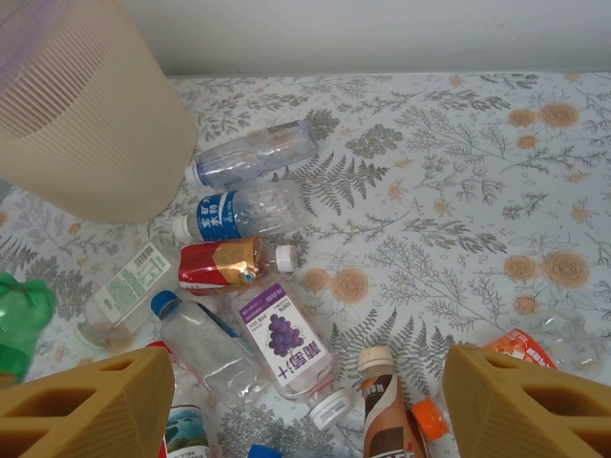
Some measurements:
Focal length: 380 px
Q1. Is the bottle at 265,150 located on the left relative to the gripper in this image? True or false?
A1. True.

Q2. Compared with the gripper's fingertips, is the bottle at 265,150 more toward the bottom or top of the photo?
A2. Top.

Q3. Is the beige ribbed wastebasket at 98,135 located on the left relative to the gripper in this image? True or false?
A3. True.

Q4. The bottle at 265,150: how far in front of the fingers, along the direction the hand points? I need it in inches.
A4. Roughly 16.2 inches.

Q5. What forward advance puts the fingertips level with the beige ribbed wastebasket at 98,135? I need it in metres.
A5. Roughly 0.344 metres.

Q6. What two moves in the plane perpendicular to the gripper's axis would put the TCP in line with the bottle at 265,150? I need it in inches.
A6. Left by 2.1 inches, down by 2.1 inches.

